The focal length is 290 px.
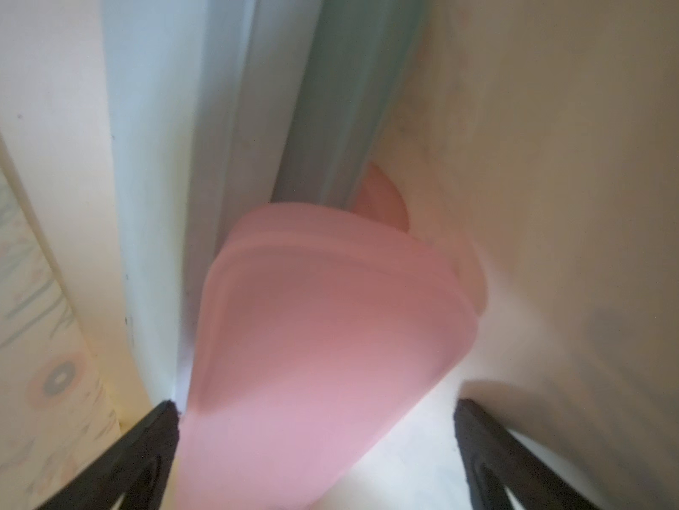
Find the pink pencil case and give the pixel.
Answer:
(313,344)

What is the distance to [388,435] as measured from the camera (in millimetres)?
121

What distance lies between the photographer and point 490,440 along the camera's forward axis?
3.17 inches

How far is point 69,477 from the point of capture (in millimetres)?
221

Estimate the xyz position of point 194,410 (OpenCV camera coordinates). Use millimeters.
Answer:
(-50, 50, 95)

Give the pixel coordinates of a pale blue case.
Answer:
(162, 177)

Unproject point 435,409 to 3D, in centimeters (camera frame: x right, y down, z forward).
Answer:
(3.3, 5.0, 10.3)

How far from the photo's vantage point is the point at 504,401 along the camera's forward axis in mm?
87

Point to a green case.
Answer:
[339,111]

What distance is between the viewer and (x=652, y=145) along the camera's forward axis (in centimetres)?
5.4

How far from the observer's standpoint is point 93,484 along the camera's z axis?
2.32 inches

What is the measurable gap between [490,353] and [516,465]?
0.080 feet

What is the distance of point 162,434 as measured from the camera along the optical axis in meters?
0.082

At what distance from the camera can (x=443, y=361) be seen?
0.090 m
